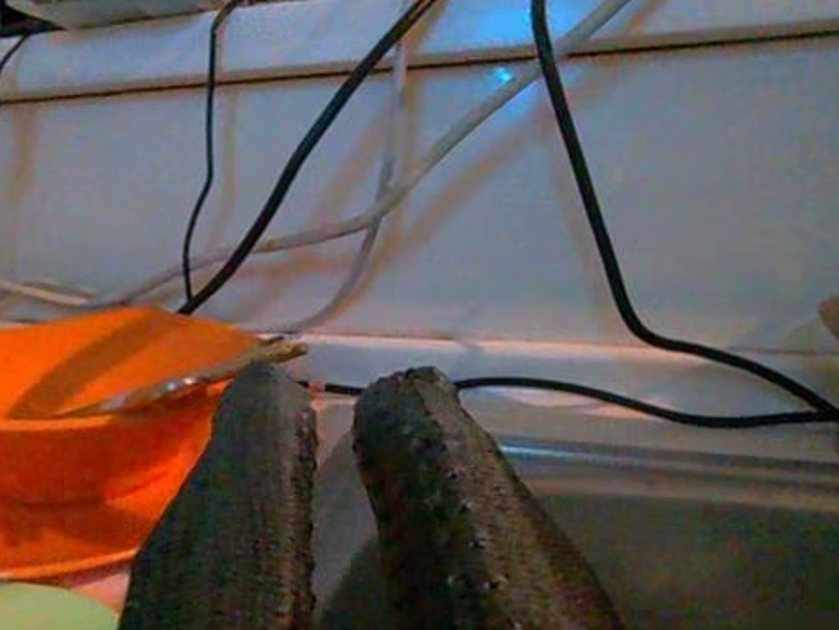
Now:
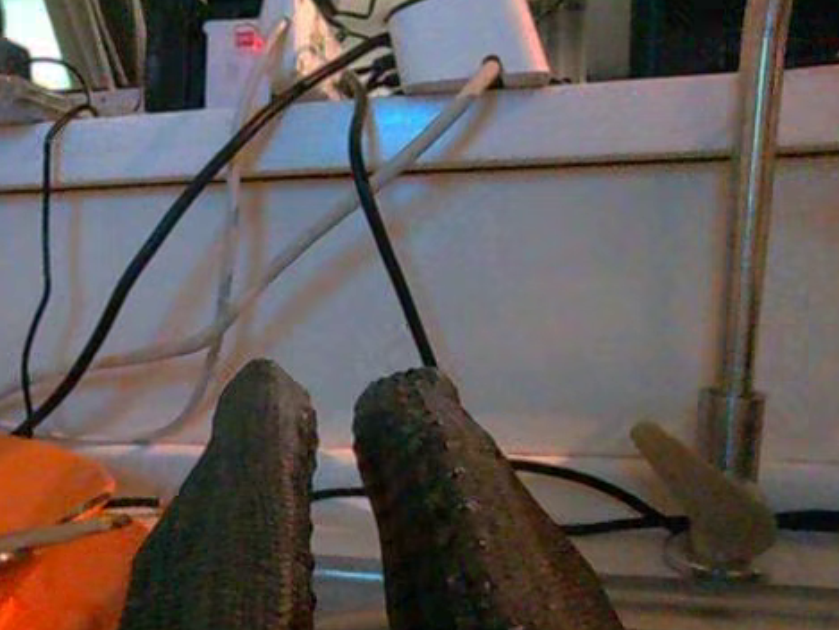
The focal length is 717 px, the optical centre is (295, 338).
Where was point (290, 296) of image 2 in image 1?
[449, 183]
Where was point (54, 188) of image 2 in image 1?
[218, 81]
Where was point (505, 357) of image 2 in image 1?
[673, 244]
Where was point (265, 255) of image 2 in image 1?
[426, 140]
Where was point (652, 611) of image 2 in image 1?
[830, 495]
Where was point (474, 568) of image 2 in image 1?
on the gripper
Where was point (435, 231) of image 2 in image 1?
[605, 113]
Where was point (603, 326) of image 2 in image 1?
[785, 211]
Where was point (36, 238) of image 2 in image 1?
[197, 130]
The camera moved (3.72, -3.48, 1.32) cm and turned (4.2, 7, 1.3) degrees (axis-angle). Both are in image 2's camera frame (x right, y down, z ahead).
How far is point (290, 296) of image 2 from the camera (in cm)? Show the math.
Match in image 1: (449, 183)
Lens distortion: small
Corrected for the turn = (449, 183) rotated by (-4.2, -7, -1.3) degrees = (355, 237)
Parallax in x = 355 - 290 = 65 px
Pixels from centre = 355 - 295 = 60 px
Depth = (focal length * move right - pixels from centre * move ahead) / parallax = (717 * 3.72 - 60 * 1.32) / 65 = (2667.24 - 79.2) / 65 = 2588.04 / 65 = 39.8 cm
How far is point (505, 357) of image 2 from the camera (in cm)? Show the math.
Match in image 1: (673, 244)
Lens distortion: small
Corrected for the turn = (673, 244) rotated by (-4.2, -7, -1.3) degrees = (564, 294)
Parallax in y = 294 - 357 = -63 px
Pixels from centre = 294 - 338 = -44 px
Depth = (focal length * move down - pixels from centre * move ahead) / parallax = (717 * (-3.48) - (-44) * 1.32) / (-63) = (-2495.16 - (-58.08)) / (-63) = -2437.08 / (-63) = 38.7 cm
